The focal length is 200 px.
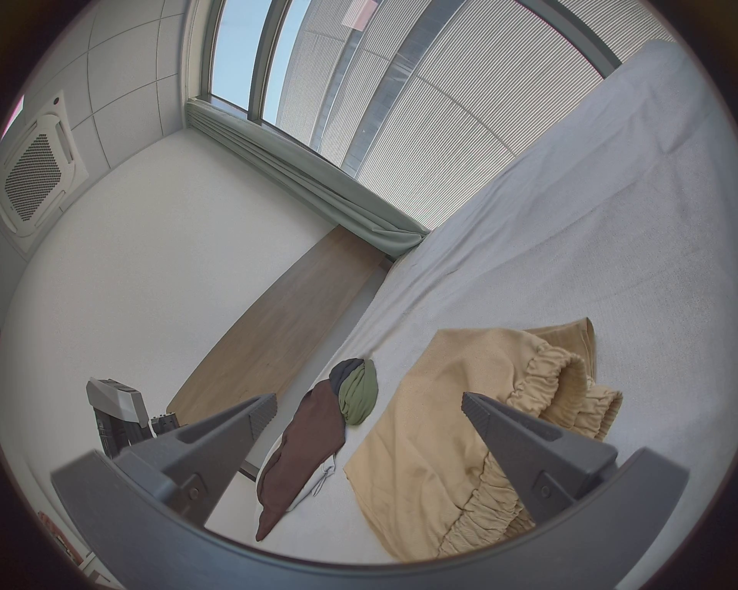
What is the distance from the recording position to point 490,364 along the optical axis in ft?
0.487

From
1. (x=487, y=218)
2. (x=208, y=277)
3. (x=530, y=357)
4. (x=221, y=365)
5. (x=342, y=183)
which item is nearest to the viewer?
(x=530, y=357)

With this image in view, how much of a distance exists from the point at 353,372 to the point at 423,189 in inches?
39.29

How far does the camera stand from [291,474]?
1.054ft

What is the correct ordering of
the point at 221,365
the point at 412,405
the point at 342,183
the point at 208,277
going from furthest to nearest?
the point at 342,183, the point at 208,277, the point at 221,365, the point at 412,405

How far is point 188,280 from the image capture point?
0.840 m

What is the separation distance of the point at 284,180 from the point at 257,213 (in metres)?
0.289

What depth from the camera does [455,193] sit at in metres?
0.932

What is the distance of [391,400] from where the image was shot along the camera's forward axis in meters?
0.239

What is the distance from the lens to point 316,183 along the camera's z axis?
1.129m

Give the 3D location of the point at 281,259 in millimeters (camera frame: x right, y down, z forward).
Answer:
(-502, -217, 1099)

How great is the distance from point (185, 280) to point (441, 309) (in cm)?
120.9

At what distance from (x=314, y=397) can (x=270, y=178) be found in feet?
4.949

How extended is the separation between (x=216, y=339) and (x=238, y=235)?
62.6 cm

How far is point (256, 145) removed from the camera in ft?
3.500

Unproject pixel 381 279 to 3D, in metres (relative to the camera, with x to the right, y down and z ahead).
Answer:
(0.090, -0.106, 1.278)

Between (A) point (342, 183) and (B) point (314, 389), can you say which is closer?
(B) point (314, 389)

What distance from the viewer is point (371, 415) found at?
13.29 inches

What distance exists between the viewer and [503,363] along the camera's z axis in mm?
138

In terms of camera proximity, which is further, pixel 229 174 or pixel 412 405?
pixel 229 174

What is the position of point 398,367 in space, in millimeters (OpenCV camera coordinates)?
(61, 140, 376)

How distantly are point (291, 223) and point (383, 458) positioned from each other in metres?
1.332

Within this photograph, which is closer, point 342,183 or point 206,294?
point 206,294
